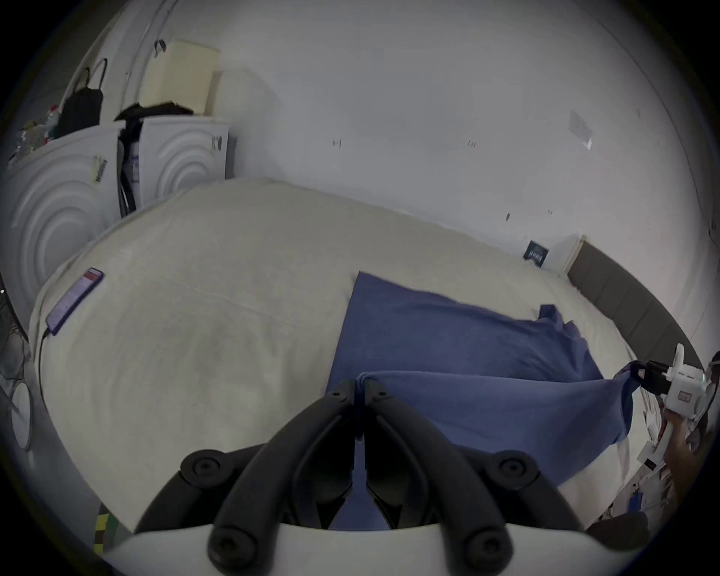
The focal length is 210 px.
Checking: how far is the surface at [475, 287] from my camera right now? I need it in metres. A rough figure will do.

Around 0.46 m

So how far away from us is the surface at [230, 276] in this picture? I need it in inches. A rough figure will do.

Around 11 in

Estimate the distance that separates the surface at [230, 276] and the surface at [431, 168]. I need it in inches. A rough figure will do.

Around 40 in

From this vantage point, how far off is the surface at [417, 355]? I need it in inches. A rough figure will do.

Around 10 in

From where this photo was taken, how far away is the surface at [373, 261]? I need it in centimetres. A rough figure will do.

Around 43 cm

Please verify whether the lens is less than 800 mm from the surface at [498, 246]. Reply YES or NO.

NO

